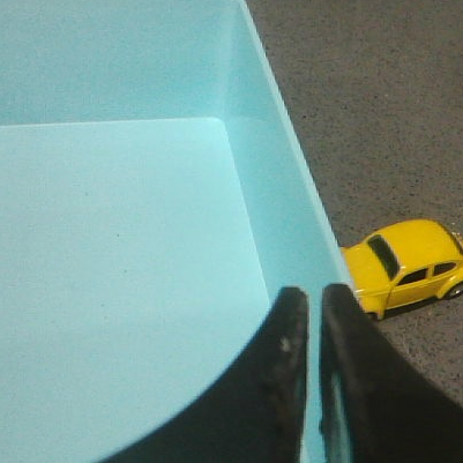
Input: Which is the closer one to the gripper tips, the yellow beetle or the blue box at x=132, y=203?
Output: yellow beetle
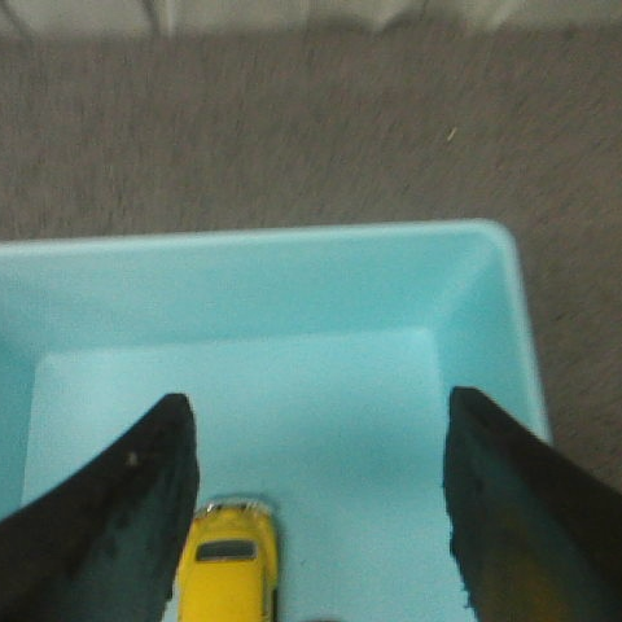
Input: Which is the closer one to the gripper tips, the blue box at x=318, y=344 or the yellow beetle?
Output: yellow beetle
